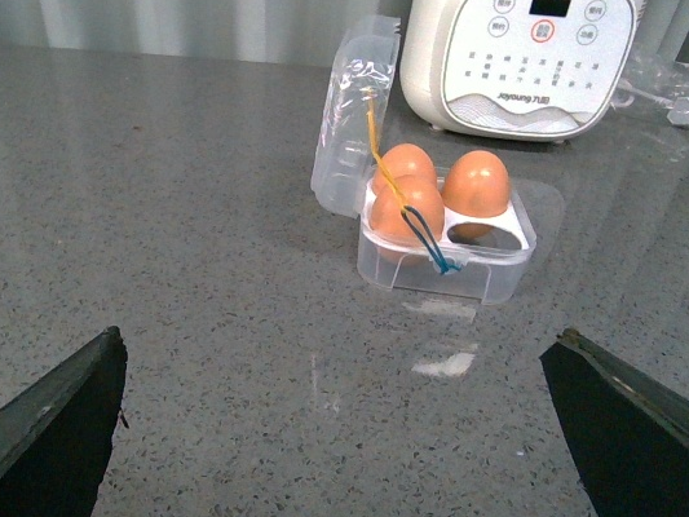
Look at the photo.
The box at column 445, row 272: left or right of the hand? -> right
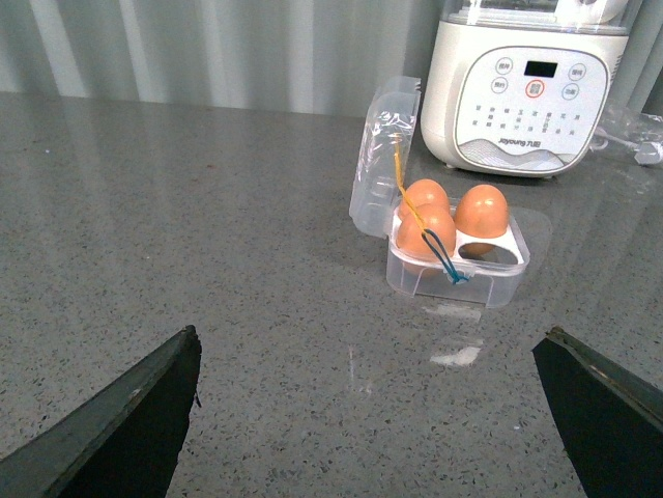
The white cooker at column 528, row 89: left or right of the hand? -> right
